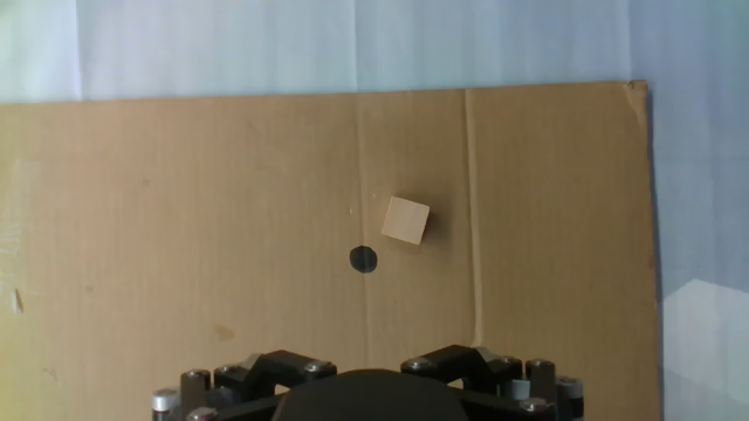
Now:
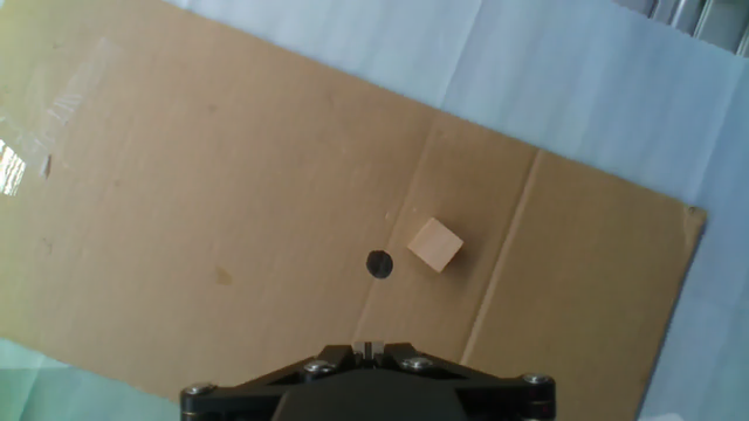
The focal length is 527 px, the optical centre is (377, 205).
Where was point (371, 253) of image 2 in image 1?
[351, 252]
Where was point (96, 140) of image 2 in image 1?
[52, 258]
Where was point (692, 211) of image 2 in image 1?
[631, 85]
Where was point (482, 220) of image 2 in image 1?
[441, 178]
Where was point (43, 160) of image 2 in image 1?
[12, 297]
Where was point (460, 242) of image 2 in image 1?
[426, 208]
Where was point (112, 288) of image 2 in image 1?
[127, 386]
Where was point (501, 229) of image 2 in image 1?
[462, 179]
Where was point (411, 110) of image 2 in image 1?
[331, 104]
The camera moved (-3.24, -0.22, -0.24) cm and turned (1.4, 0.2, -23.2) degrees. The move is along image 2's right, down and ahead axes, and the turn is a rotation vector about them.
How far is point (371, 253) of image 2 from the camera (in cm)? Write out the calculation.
In image 1: (351, 252)
Lens distortion: small
Corrected for the turn = (351, 252) rotated by (-1.4, -0.2, 23.2) degrees = (330, 250)
Shift in x = 330 - 371 = -41 px
Pixels from centre = 330 - 377 = -47 px
Depth = (focal length * move right - pixels from centre * move ahead) / shift = (527 * (-3.24) - (-47) * (-0.24)) / (-41) = (-1707.48 - 11.28) / (-41) = -1718.76 / (-41) = 41.9 cm
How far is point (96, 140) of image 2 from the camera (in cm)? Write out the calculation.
In image 1: (52, 258)
Lens distortion: small
Corrected for the turn = (52, 258) rotated by (-1.4, -0.2, 23.2) degrees = (52, 138)
Shift in x = 52 - 96 = -44 px
Pixels from centre = 52 - 377 = -325 px
Depth = (focal length * move right - pixels from centre * move ahead) / shift = (527 * (-3.24) - (-325) * (-0.24)) / (-44) = (-1707.48 - 78) / (-44) = -1785.48 / (-44) = 40.6 cm
